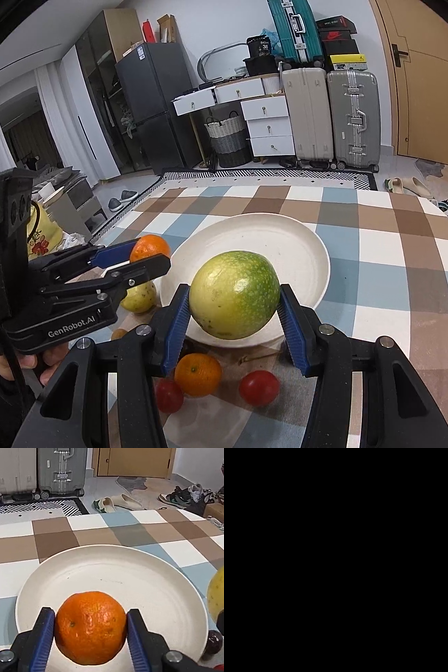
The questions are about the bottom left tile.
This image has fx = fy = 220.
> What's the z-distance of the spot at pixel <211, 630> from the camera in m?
0.211 m
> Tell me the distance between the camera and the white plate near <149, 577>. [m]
0.286 m
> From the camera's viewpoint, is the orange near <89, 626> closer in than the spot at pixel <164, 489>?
yes
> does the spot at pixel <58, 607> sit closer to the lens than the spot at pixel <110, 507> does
yes
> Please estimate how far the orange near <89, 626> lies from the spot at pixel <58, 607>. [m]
0.138 m
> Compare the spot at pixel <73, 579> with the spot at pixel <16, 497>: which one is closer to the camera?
the spot at pixel <73, 579>
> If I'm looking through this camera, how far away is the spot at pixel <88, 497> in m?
1.632 m
